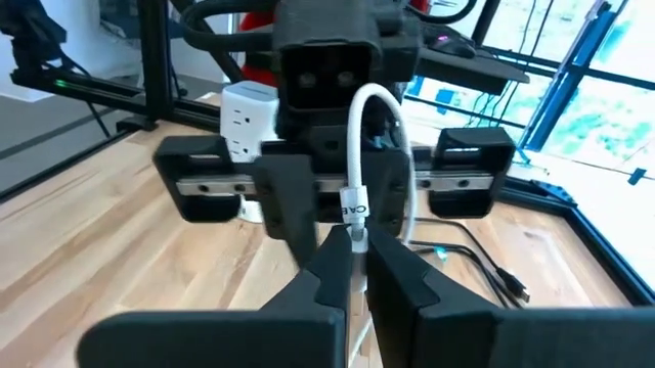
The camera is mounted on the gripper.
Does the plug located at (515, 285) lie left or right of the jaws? Right
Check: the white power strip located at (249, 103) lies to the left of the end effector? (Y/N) Y
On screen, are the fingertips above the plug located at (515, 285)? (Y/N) Y
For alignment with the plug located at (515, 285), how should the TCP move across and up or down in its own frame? Right 0.201 meters / down 0.182 meters
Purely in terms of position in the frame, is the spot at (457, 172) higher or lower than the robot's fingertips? Higher
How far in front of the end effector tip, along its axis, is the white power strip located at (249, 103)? 0.257 meters
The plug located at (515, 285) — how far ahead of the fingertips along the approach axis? 0.214 meters
